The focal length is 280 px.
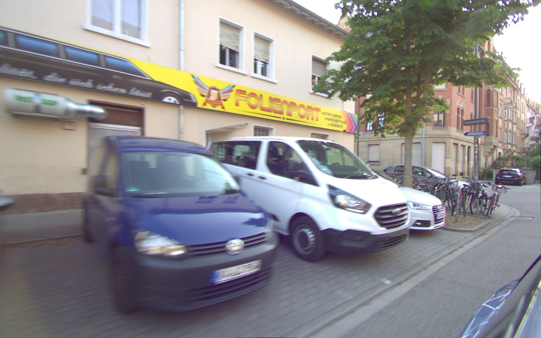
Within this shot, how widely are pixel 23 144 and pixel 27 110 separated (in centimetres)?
83

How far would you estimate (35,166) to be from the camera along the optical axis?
6.58 meters

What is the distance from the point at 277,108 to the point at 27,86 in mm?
7739

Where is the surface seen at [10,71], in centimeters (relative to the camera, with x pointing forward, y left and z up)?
(609, 560, 197)

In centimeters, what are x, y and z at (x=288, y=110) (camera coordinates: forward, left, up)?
(1174, -90, 222)

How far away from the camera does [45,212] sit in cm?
647

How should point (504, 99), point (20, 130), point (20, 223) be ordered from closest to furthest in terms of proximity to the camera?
point (20, 223)
point (20, 130)
point (504, 99)

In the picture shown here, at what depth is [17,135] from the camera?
20.9ft

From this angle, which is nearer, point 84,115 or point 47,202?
point 47,202

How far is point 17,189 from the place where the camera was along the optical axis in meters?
6.36

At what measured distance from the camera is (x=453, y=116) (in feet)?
89.9

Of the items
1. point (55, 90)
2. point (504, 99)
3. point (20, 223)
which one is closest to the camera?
point (20, 223)

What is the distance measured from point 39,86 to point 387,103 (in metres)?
10.5

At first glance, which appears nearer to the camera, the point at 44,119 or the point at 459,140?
the point at 44,119

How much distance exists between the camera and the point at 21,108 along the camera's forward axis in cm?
604

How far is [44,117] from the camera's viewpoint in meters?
6.67

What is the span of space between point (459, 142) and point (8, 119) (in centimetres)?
3458

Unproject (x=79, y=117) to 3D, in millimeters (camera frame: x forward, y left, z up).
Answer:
(7121, 4783, 1191)

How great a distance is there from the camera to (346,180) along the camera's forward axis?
4.19 m

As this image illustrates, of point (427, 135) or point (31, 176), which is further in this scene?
point (427, 135)

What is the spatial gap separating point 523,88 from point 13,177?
229ft

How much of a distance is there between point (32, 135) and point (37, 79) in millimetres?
1263

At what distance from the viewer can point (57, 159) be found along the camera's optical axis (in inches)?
269
